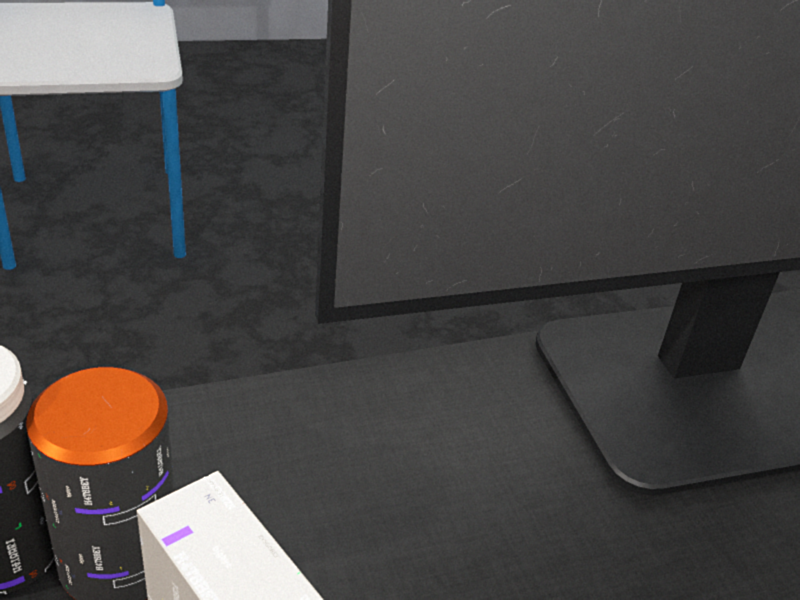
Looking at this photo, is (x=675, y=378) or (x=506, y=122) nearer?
(x=506, y=122)

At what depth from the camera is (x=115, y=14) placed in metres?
2.222

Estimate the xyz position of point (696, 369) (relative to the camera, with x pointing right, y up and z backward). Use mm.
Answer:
(213, -50, -692)

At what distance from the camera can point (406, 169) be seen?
504mm

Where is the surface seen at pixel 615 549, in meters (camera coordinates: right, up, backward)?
(0.130, -0.150, -0.580)

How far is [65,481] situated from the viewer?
1.485 feet

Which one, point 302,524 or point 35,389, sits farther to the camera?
point 35,389

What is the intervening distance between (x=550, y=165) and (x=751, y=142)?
12.6 cm

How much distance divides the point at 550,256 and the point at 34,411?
11.68 inches

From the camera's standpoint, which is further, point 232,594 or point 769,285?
point 769,285

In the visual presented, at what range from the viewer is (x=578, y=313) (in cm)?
224.2

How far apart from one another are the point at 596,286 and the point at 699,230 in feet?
0.233

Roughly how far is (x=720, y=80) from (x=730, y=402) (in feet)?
0.825

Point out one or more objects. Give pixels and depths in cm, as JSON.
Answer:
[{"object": "can", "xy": [100, 475], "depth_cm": 45.0}]

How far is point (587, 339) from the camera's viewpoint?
71.8 centimetres

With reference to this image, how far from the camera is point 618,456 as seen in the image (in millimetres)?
627

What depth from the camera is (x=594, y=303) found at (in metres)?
2.278

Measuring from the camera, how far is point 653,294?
7.633ft
